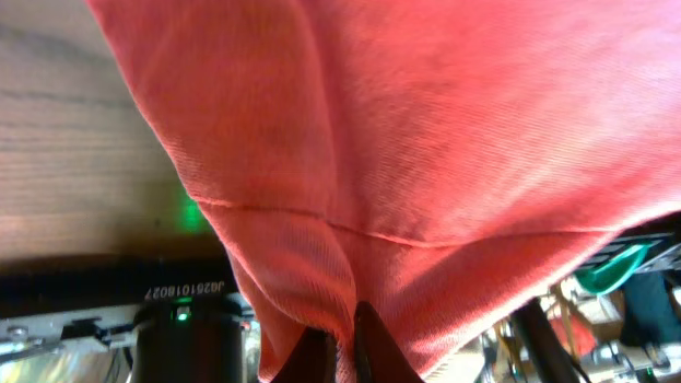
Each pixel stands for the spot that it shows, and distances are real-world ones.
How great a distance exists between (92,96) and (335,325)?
0.123 meters

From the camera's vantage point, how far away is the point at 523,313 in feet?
0.890

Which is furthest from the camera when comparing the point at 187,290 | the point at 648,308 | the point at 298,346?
the point at 648,308

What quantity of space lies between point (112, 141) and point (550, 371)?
30.0 centimetres

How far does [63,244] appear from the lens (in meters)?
0.198

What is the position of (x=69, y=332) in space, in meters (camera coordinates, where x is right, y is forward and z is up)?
(-0.162, 0.211, -0.084)

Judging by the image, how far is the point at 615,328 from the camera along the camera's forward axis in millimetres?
1763

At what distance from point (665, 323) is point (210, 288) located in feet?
6.351

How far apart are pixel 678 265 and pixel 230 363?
432 mm

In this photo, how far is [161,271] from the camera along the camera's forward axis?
0.224 meters

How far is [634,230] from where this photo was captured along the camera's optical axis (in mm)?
296

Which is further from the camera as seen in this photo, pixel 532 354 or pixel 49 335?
pixel 532 354

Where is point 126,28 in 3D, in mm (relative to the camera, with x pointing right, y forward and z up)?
(-66, 110, 50)

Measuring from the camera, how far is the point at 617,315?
174.7cm

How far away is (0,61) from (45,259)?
13.4cm

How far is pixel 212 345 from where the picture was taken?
0.220m

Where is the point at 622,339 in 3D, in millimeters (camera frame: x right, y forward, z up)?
(1267, 1554, -666)

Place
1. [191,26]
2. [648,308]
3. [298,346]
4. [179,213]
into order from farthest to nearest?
[648,308], [179,213], [191,26], [298,346]

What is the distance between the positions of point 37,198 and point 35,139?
41 millimetres

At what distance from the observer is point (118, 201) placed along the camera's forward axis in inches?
7.05

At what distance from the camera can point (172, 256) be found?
0.228m

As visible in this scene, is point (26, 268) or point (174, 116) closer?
point (174, 116)

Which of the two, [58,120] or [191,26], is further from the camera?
[58,120]
